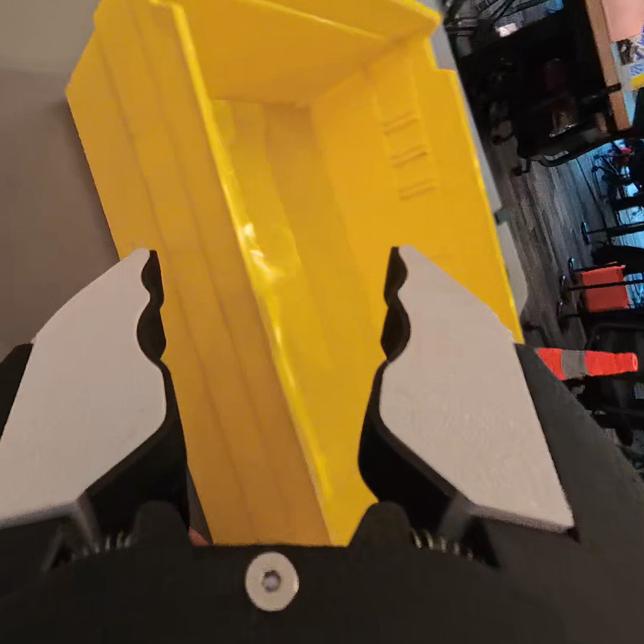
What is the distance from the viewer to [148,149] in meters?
0.145

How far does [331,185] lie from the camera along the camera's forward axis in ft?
1.070

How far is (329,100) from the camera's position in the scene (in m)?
0.303

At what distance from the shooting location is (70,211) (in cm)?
18.1

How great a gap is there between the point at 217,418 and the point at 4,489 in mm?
111

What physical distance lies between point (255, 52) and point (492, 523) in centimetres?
22.9

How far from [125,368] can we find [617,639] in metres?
0.078

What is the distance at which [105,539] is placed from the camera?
0.215 ft

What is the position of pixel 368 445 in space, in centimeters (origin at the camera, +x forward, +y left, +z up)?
(7.8, -0.7, -2.1)

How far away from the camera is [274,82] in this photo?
0.251m

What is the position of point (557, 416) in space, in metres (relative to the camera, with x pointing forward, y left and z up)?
(0.080, -0.039, -0.015)

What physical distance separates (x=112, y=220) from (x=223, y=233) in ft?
0.274

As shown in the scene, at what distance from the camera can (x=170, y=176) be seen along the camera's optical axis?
0.141m

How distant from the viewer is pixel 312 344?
0.962 feet

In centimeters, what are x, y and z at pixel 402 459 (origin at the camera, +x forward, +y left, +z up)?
(7.0, -1.2, -2.0)

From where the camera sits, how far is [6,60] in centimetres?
16.3
